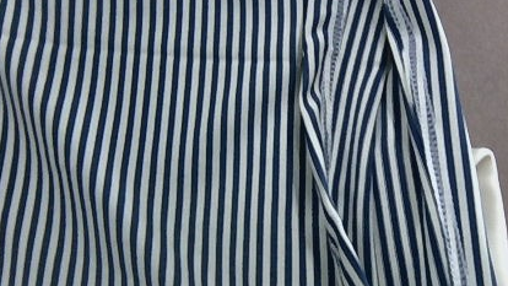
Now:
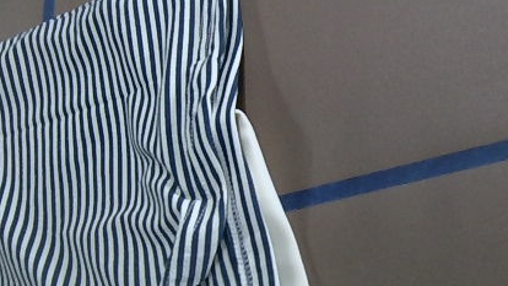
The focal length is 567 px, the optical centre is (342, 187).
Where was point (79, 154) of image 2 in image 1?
[228, 123]
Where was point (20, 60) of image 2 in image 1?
out of view
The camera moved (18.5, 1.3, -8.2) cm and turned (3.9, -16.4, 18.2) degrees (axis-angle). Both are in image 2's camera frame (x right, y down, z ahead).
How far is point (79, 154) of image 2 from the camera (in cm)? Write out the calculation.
Same point in image 1: (228, 123)
Lens distortion: small
Without the rotation = (228, 123) rotated by (-3.9, 16.4, -18.2) degrees = (382, 175)
Shift in x = 382 − 79 = 303 px
Pixels from centre = 382 − 342 = 40 px
Depth = (focal length × move right − pixels from centre × move ahead) / shift = (567 × 18.5 − 40 × (-8.2)) / 303 = (10489.5 − (-328)) / 303 = 10817.5 / 303 = 35.7 cm
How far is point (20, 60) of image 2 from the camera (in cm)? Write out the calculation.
Same point in image 1: out of view, so can't triangulate
Depth ≈ 38.8 cm
